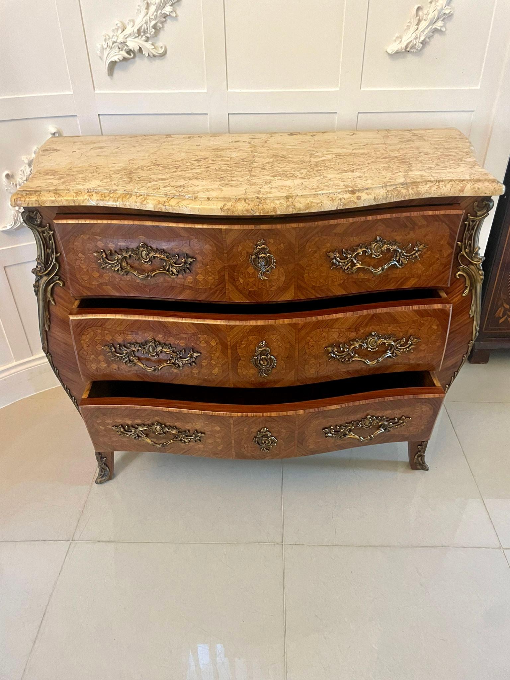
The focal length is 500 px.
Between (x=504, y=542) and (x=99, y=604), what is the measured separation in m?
1.15

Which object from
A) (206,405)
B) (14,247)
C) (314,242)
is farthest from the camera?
(14,247)

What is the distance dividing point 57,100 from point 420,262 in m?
1.19

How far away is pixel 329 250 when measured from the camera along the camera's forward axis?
121 centimetres

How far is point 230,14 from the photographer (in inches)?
56.6

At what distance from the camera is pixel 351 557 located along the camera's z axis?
4.70 ft

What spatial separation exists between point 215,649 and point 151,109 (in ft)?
5.04

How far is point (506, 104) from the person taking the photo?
157 cm

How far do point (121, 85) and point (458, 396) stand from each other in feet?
5.34

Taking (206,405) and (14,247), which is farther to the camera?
(14,247)

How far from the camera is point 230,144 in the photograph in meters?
1.43

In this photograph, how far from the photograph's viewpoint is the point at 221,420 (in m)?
1.41

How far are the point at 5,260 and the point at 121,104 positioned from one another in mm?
656

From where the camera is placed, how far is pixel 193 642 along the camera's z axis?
126 cm

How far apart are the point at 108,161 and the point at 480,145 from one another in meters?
1.19

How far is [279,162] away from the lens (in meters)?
1.29

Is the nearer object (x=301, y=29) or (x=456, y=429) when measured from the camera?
(x=301, y=29)

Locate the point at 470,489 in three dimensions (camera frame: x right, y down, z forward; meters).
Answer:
(0.69, 0.48, 1.62)

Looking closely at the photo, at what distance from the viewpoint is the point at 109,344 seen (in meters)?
1.34

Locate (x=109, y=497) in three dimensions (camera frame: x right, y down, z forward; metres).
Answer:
(-0.47, 0.51, 1.62)

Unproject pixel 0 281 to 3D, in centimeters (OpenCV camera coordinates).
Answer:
(-88, -20, 175)

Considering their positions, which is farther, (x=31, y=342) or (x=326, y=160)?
(x=31, y=342)

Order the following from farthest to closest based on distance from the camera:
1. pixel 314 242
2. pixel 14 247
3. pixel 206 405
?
pixel 14 247 > pixel 206 405 > pixel 314 242
